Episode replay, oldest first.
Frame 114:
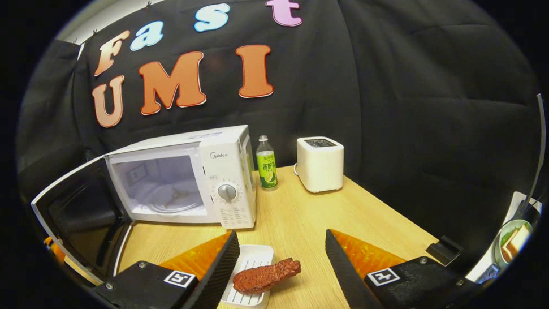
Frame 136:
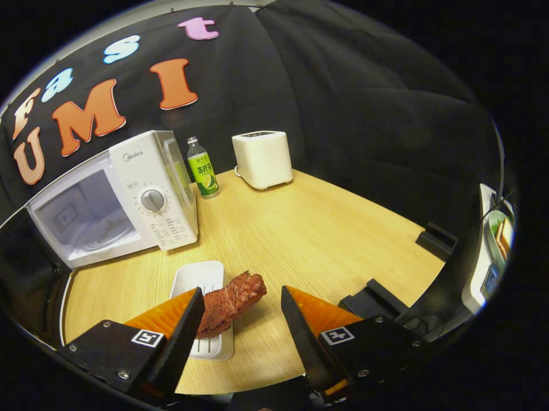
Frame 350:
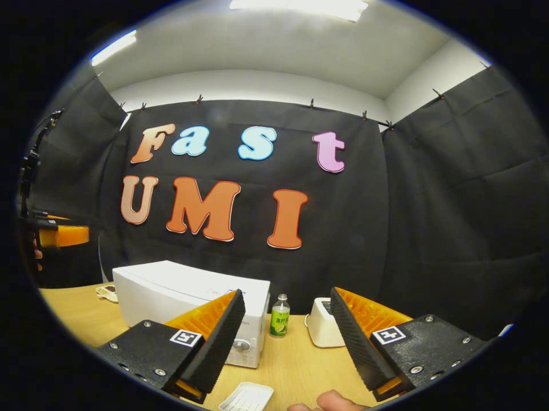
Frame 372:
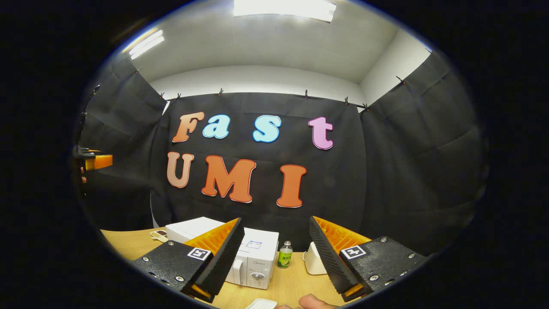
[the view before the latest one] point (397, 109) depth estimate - 58.3 inches
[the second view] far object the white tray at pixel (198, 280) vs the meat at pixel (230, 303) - the white tray
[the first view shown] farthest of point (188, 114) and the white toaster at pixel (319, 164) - point (188, 114)
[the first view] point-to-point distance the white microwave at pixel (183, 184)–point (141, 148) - 11.9 inches
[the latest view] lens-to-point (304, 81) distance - 67.7 inches
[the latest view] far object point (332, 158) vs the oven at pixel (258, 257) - point (332, 158)
